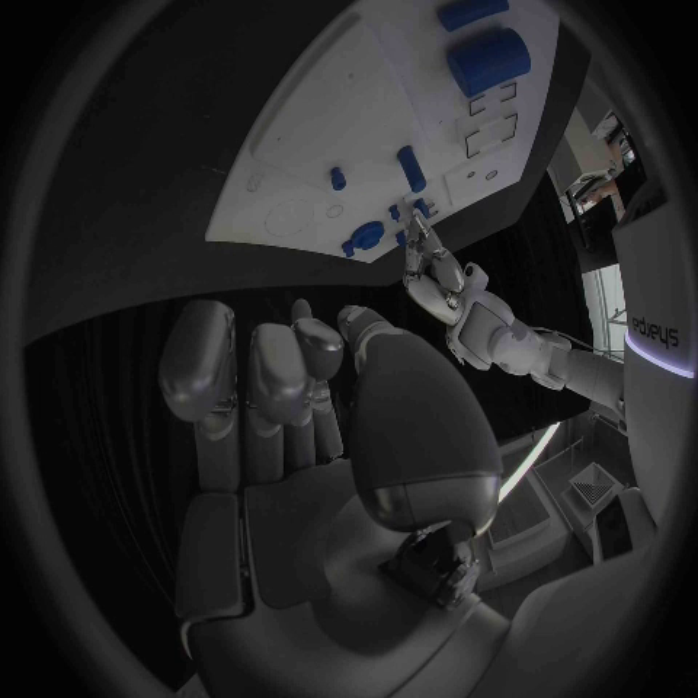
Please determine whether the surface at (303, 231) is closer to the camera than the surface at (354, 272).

Yep

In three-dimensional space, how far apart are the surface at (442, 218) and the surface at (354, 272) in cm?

25.3

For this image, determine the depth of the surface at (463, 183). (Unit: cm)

23.2

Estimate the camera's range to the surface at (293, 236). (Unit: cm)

25.2

